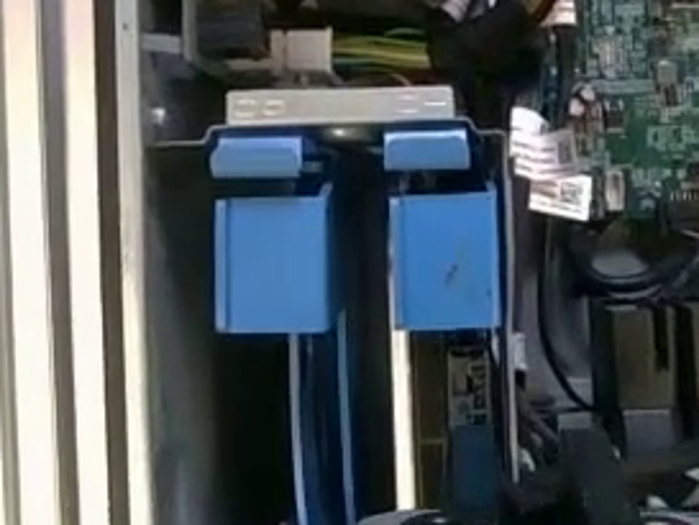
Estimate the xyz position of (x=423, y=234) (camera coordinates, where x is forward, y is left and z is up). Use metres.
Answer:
(0.197, -0.015, 0.006)

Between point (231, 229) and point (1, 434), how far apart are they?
0.213 m

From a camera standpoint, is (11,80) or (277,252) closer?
(277,252)

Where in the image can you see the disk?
[462, 408]

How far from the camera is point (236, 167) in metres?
0.194

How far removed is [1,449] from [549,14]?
0.246 m

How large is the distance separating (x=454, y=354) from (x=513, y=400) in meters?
0.016

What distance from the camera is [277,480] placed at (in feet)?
0.809

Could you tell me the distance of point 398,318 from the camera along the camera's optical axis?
0.199 meters

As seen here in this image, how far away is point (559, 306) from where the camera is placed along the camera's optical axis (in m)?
0.336

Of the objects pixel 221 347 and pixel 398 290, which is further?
pixel 221 347

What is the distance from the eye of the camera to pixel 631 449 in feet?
0.844

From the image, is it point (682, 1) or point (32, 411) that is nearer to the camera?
point (682, 1)

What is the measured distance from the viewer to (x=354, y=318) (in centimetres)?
23.7

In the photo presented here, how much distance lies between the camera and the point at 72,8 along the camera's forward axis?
362mm

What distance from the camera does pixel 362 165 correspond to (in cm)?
21.7

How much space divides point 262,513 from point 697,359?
115 mm

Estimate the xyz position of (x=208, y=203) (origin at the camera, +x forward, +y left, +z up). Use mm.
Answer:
(208, 28, 12)
